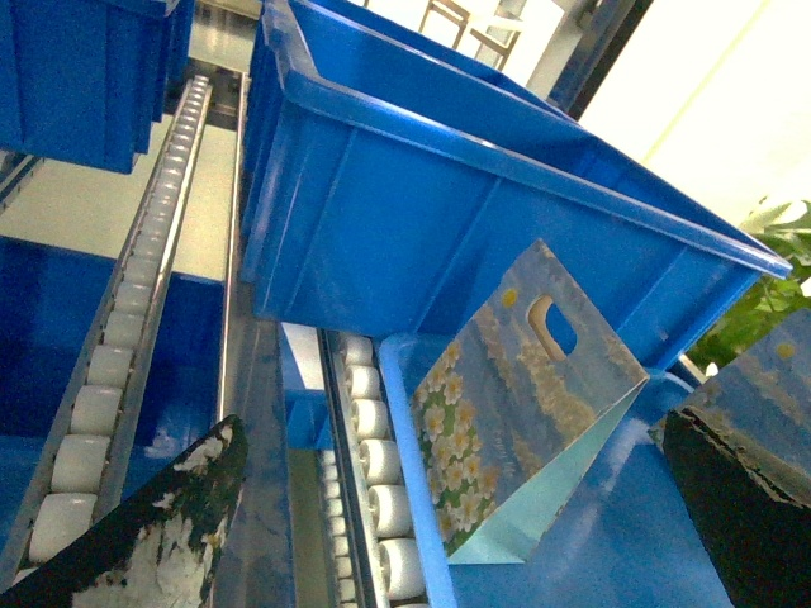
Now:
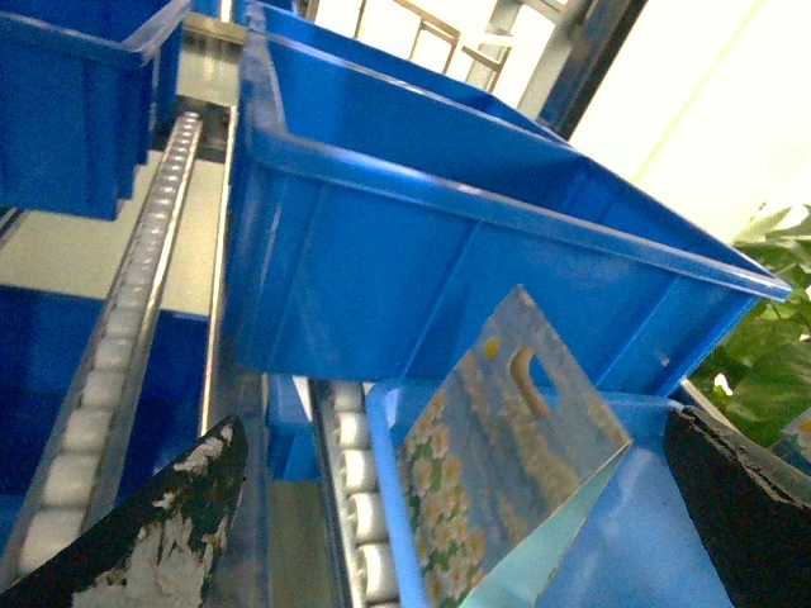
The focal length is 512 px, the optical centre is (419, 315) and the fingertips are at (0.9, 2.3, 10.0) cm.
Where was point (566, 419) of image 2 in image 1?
[584, 359]
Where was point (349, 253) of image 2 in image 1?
[371, 203]
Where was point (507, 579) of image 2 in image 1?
[515, 516]
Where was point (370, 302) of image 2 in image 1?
[389, 255]
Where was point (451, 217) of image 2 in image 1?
[473, 171]
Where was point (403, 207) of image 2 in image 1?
[427, 158]
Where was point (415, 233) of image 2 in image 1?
[436, 185]
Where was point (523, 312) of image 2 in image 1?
[543, 263]
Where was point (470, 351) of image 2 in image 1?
[488, 302]
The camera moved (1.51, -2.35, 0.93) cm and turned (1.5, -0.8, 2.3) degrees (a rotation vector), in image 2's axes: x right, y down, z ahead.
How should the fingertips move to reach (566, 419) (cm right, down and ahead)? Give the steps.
Match in image 1: (584, 359)
Lens distortion: small
Corrected for the turn = (584, 359) rotated by (-1.5, 0.8, -2.3) degrees = (594, 366)
Parallax in y = 366 - 419 = -53 px
Pixels from centre = 366 - 315 = 51 px
Depth = (focal length × move down - pixels from centre × move ahead) / parallax = (512 × (-2.35) - 51 × 0.93) / (-53) = (-1203.2 - 47.43) / (-53) = -1250.63 / (-53) = 23.6 cm
Right of the camera = (x - centre x) × depth / focal length = (566 - 419) × 23.6 / 512 = 6.8 cm
Down from the camera = (y - centre y) × depth / focal length = (419 - 315) × 23.6 / 512 = 4.8 cm
Offset = (right, down, depth) - fingertips = (6.8, 4.8, 23.6) - (0.9, 2.3, 10.0) = (5.9, 2.5, 13.6) cm
Between the fingers? no
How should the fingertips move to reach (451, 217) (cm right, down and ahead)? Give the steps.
Match in image 1: (473, 171)
Lens distortion: small
Corrected for the turn = (473, 171) rotated by (-1.5, 0.8, -2.3) degrees = (474, 183)
Parallax in y = 183 - 217 = -34 px
Pixels from centre = 183 - 315 = -132 px
Depth = (focal length × move down - pixels from centre × move ahead) / parallax = (512 × (-2.35) - (-132) × 0.93) / (-34) = (-1203.2 - (-122.76)) / (-34) = -1080.44 / (-34) = 31.8 cm
Right of the camera = (x - centre x) × depth / focal length = (451 - 419) × 31.8 / 512 = 2.0 cm
Down from the camera = (y - centre y) × depth / focal length = (217 - 315) × 31.8 / 512 = -6.1 cm
Offset = (right, down, depth) - fingertips = (2.0, -6.1, 31.8) - (0.9, 2.3, 10.0) = (1.1, -8.4, 21.8) cm
Between the fingers? no
